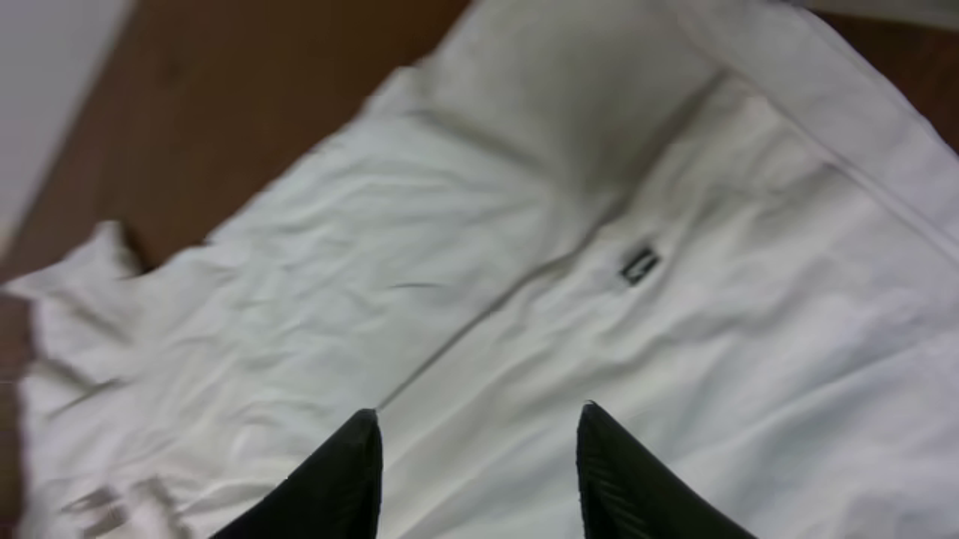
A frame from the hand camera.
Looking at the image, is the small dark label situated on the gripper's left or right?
right

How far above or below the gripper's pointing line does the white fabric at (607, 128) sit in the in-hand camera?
up by 3.6cm

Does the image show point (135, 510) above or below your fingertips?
below

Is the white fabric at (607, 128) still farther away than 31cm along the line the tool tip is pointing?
no

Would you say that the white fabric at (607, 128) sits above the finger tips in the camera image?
yes

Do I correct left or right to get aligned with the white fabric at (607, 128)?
right

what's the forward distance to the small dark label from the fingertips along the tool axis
12.7cm

